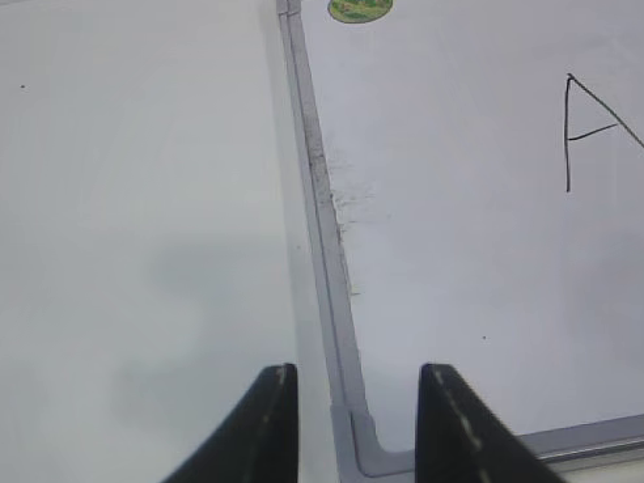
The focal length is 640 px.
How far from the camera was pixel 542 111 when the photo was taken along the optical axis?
43.3cm

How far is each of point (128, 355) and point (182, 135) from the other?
0.585 feet

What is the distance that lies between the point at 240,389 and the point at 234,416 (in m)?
0.254

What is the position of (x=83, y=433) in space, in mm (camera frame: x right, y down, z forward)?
(-123, 100, 341)

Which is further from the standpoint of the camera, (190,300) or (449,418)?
(190,300)

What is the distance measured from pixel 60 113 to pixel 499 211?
34.2 centimetres

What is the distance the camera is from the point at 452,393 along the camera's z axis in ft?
0.334

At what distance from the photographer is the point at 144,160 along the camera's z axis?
0.464m

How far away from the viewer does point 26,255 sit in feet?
1.387

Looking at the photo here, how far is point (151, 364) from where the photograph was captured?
360 mm

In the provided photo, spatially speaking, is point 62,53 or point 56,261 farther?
point 62,53

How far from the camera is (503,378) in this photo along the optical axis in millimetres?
321

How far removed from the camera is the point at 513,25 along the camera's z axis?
49.4cm

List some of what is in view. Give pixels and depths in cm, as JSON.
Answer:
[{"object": "blackboard", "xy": [357, 471], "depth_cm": 30.0}, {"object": "round green sticker", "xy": [360, 3], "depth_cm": 54.0}]

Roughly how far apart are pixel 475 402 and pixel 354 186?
0.322 metres

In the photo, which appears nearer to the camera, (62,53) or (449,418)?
(449,418)

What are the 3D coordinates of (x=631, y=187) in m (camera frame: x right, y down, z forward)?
(0.186, -0.032, 0.383)

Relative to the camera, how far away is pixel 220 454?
3.38 inches
